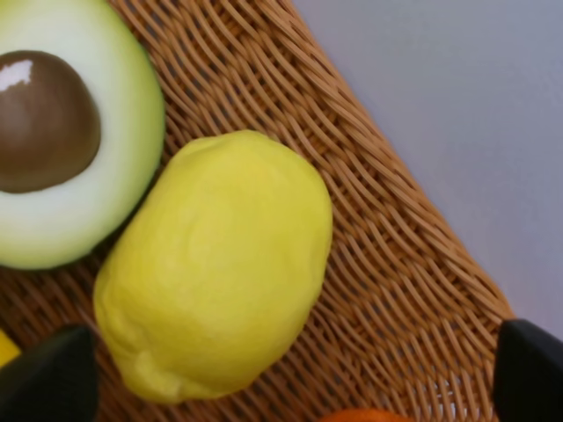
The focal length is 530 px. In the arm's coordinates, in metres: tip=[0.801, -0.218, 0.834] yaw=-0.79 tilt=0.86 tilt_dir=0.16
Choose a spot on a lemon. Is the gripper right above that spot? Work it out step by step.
Lemon: at (215, 265)
Where the gripper would land: (257, 351)
Offset right in the picture: about -0.013 m
Offset up in the picture: about 0.021 m
Picture right, in the arm's axes = (cos(yaw), sin(yaw)) = (cos(-0.79), sin(-0.79)) = (0.704, -0.710)
Picture up, in the arm's axes = (-sin(yaw), cos(yaw)) = (0.710, 0.704)
Move = offset right * picture right + offset up * picture up = -0.013 * (0.704, -0.710) + 0.021 * (0.710, 0.704) = (0.006, 0.024) m
Target = tip + move = (0.801, -0.218) + (0.006, 0.024) = (0.807, -0.194) m
Distance to move = sqrt(0.006^2 + 0.024^2) = 0.025 m
Lined up (within 0.02 m)? 0.025 >= 0.02, so no
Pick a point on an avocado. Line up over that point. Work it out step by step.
Avocado: at (62, 132)
Where the gripper would land: (257, 351)
Offset right in the picture: about -0.048 m
Offset up in the picture: about 0.054 m
Picture right, in the arm's axes = (cos(yaw), sin(yaw)) = (cos(-0.79), sin(-0.79)) = (0.704, -0.710)
Picture up, in the arm's axes = (-sin(yaw), cos(yaw)) = (0.710, 0.704)
Move = offset right * picture right + offset up * picture up = -0.048 * (0.704, -0.710) + 0.054 * (0.710, 0.704) = (0.005, 0.072) m
Target = tip + move = (0.801, -0.218) + (0.005, 0.072) = (0.806, -0.146) m
Distance to move = sqrt(0.005^2 + 0.072^2) = 0.072 m
Lined up before moving (within 0.02 m)? 0.072 >= 0.02, so no
